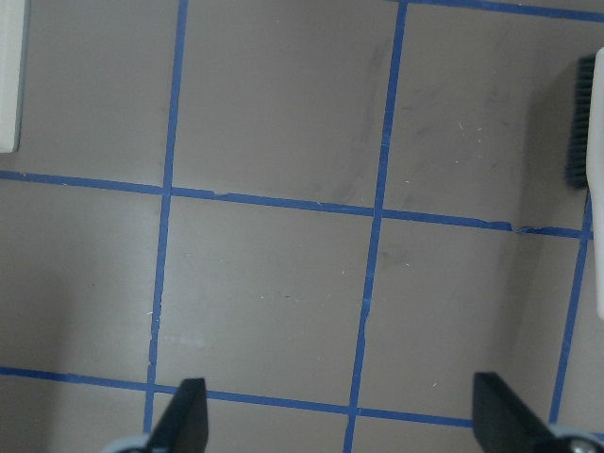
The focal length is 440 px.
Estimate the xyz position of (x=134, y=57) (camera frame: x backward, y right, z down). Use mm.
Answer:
(-491, -189, -192)

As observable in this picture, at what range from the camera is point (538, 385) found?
0.513 meters

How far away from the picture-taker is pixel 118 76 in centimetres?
49.3

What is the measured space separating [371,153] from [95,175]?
0.317 meters

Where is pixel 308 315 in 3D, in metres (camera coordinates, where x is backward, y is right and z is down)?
(-0.513, 0.006, 0.102)

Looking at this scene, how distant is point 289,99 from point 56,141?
27.2 cm

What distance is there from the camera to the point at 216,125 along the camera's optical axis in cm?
49.5

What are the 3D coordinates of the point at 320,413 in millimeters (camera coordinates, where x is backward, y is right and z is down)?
(-523, 21, 222)

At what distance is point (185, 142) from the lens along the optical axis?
19.60 inches

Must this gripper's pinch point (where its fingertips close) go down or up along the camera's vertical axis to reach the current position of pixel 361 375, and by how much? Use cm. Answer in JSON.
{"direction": "down", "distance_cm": 11.6}

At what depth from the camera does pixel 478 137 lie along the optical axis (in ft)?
1.606

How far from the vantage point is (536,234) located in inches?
19.58

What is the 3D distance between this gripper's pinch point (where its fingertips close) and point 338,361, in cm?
37.1

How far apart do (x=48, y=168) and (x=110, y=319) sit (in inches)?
7.48

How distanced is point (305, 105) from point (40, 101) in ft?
0.994

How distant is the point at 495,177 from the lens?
49.3 cm

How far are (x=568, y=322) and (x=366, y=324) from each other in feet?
0.765

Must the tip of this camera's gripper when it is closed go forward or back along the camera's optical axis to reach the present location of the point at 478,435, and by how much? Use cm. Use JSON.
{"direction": "back", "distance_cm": 2.0}

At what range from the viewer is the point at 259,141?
19.52 inches

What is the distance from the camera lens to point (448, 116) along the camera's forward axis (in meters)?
0.488

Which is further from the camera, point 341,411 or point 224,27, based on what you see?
point 341,411

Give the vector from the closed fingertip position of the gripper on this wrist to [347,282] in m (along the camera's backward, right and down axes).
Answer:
(-0.348, 0.039, 0.005)

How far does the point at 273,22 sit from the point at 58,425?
54.1 centimetres

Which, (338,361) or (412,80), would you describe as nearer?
(412,80)
